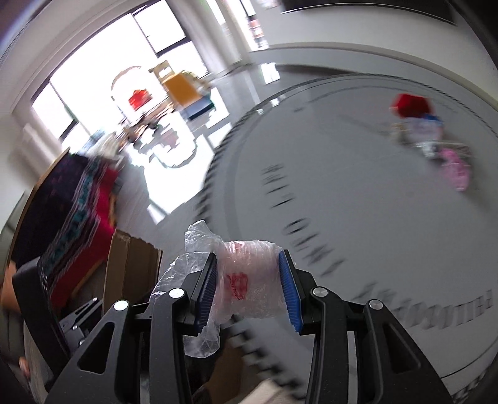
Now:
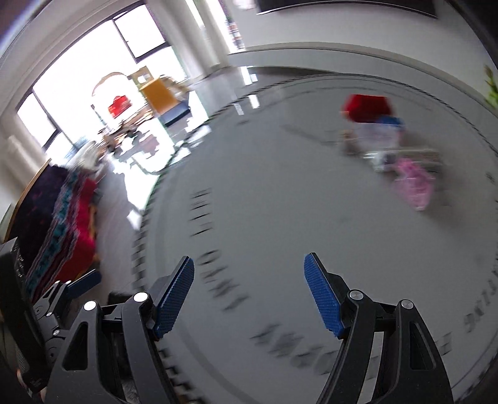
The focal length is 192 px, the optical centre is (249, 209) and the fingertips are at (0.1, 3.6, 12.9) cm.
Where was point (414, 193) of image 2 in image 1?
[456, 176]
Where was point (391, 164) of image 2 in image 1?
[438, 152]
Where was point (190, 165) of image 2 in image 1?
[251, 144]
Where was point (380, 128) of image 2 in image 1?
[425, 123]
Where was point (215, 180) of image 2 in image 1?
[284, 157]
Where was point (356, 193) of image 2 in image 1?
[414, 173]
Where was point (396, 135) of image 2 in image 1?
[437, 130]
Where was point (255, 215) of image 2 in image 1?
[335, 187]
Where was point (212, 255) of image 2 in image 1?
[300, 223]
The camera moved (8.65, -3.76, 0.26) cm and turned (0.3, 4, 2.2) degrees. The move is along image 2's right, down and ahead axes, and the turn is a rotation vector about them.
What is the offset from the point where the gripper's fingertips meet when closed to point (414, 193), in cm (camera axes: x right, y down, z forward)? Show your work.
Match in image 1: (456, 176)
Lens distortion: too large to triangulate
Depth: about 17.2 cm
Right of the camera: about 20.5 cm
Down from the camera: about -2.0 cm
From the fingertips = (right, down, depth) - fingertips = (20.5, -2.0, 17.2) - (0.1, 3.6, 12.9) = (20.4, -5.6, 4.3) cm
If I closed now, would that point be between the fingertips? no
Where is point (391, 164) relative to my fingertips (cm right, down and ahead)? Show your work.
Match in image 1: (438, 152)
Lens distortion: too large to triangulate
Depth: about 18.1 cm
Right of the camera: about 17.3 cm
Down from the camera: about -5.5 cm
From the fingertips = (right, down, depth) - fingertips = (17.3, -5.5, 18.1) - (0.1, 3.6, 12.9) = (17.2, -9.1, 5.2) cm
If I closed now, would that point be between the fingertips? no
